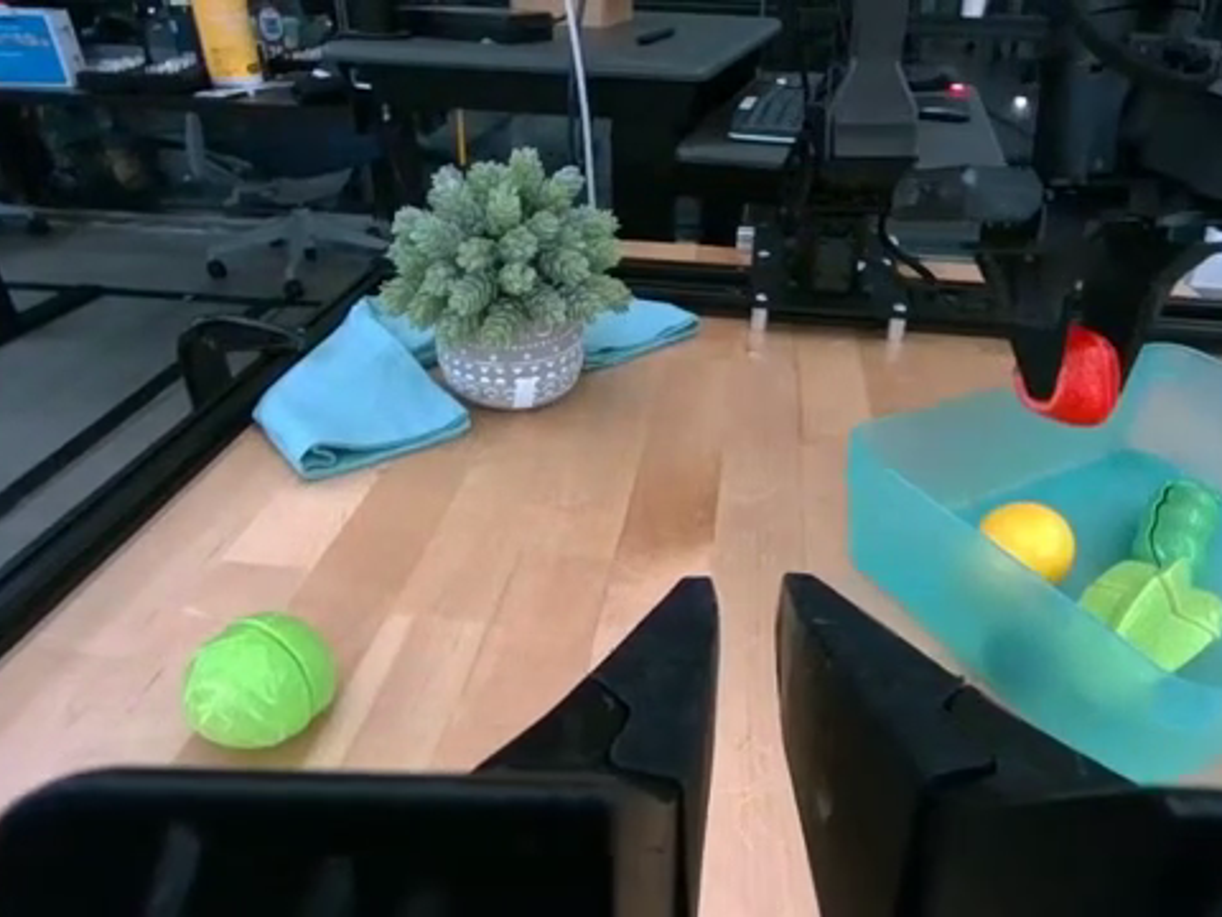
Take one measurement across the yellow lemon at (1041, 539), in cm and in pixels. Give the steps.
True span ≈ 3.8 cm
Opposite edges: (1000, 508), (1071, 561)
Span in pixels = √((1071 − 1000)² + (561 − 508)²) = 89 px
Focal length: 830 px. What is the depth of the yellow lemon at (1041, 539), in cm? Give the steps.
Distance from the camera = focal length × true span ÷ span in pixels = 830 × 3.8 ÷ 89 = 35.4 cm
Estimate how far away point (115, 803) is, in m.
0.04
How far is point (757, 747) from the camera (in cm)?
31.5
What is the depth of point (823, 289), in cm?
66.3
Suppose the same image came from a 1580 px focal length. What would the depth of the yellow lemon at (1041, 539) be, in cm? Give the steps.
Distance from the camera = focal length × true span ÷ span in pixels = 1580 × 3.8 ÷ 89 = 67.5 cm
